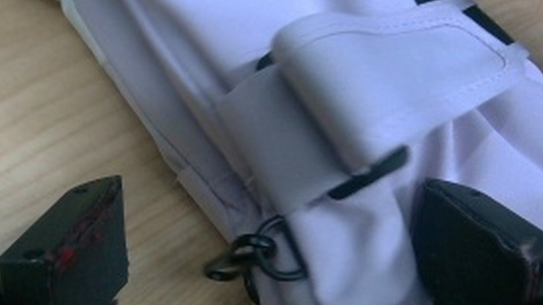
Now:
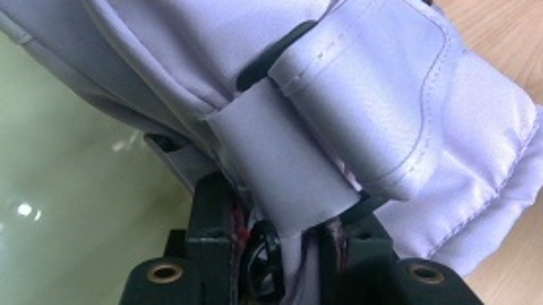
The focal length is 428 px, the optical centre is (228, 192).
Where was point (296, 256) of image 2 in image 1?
moved
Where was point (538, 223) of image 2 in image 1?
out of view
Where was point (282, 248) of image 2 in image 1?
moved
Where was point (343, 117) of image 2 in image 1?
moved
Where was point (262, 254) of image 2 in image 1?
moved
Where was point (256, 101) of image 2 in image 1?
moved
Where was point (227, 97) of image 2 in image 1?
moved
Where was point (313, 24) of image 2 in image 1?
moved
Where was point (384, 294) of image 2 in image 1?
on the gripper
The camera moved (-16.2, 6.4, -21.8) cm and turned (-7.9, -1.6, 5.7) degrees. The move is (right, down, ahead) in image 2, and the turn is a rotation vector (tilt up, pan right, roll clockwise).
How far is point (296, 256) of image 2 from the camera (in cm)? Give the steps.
Match in image 1: it moved, so can't triangulate
Estimated depth ≈ 8.7 cm
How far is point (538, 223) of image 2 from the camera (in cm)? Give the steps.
Match in image 1: out of view, so can't triangulate
Estimated depth ≈ 32.4 cm
